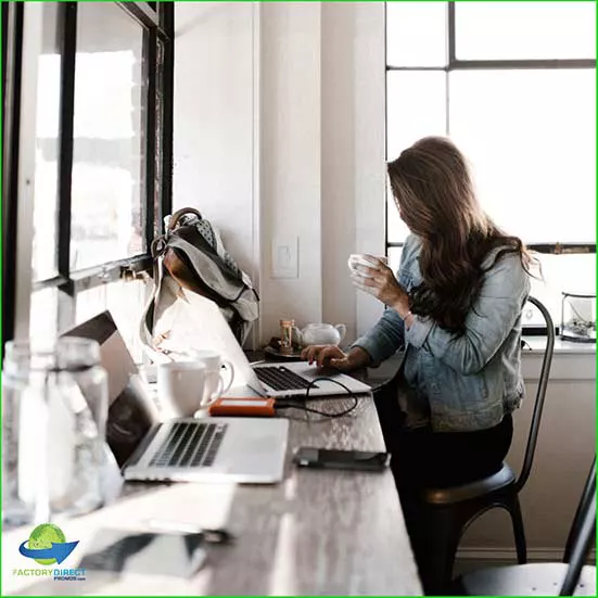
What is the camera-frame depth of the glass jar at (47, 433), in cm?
93.3
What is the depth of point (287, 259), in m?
2.334
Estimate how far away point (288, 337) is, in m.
2.156
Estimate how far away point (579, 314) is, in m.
2.443
